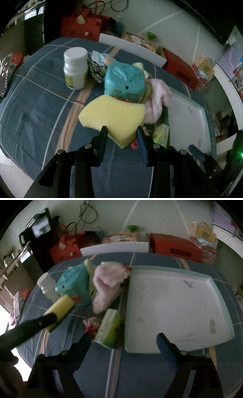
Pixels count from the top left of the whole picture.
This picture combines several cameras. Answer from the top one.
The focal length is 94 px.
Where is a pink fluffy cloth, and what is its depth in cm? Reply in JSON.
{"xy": [156, 103], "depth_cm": 19.7}
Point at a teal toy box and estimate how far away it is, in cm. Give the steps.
Position in the image: (124, 80)
Endpoints: (104, 76), (145, 87)
Size in pixels = sqrt((145 - 104)^2 + (87 - 76)^2) = 42 px
Real size ≈ 8.1 cm
Depth = focal length * real size / size in pixels = 94 * 8.1 / 42 = 18.1 cm
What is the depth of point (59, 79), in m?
0.21
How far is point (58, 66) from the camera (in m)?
0.23
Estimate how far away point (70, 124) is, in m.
0.17
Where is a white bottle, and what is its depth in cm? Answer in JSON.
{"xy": [76, 68], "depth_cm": 16.4}
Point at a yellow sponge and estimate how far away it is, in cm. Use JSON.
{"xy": [112, 115], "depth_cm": 13.3}
